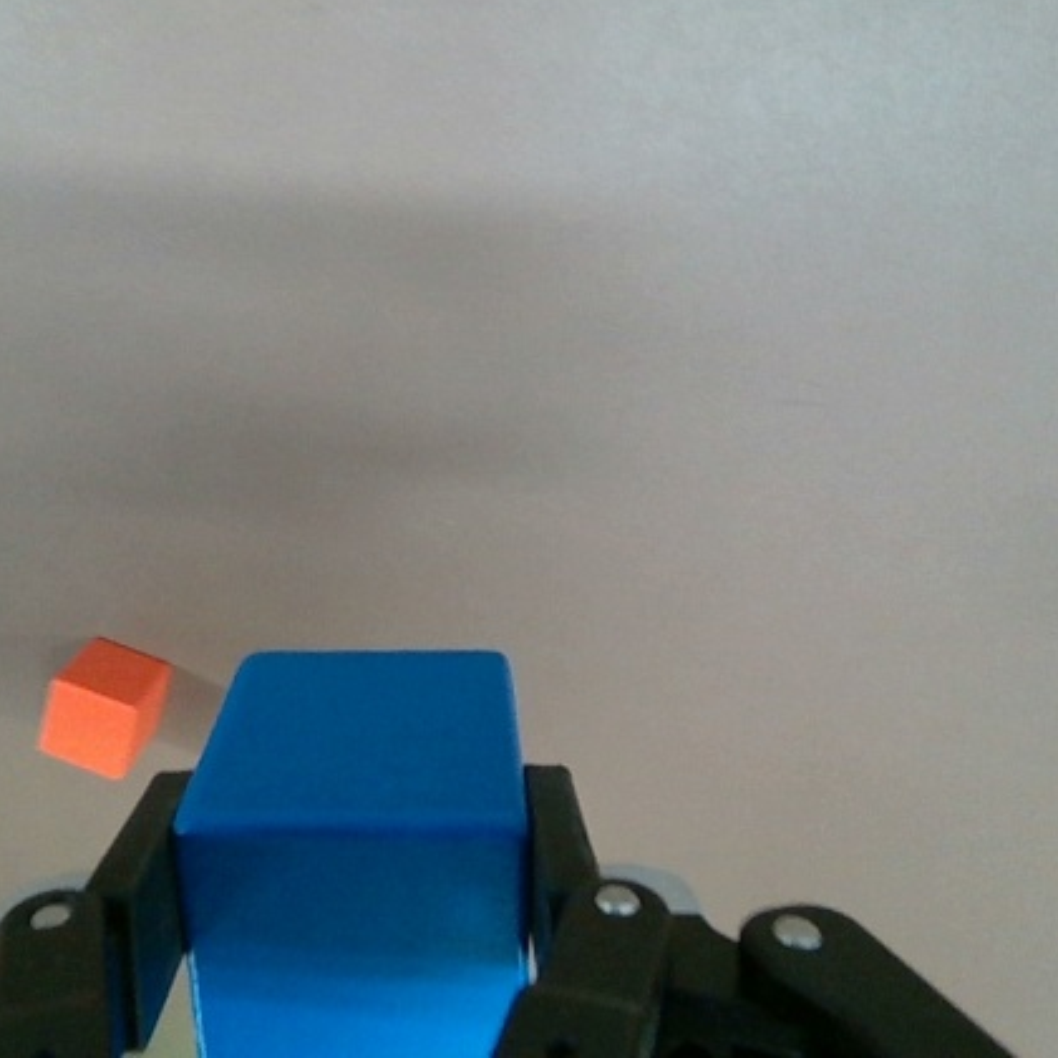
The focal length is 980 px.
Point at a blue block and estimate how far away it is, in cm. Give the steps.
Position in the image: (343, 756)
Endpoints: (177, 853), (522, 853)
Apparent span = 522 − 177 = 345 px
Real span ≈ 4.7 cm
Depth = focal length × real span ÷ apparent span = 980 × 4.7 ÷ 345 = 13.4 cm
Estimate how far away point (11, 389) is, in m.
0.524
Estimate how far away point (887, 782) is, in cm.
51.1
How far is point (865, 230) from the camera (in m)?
0.432
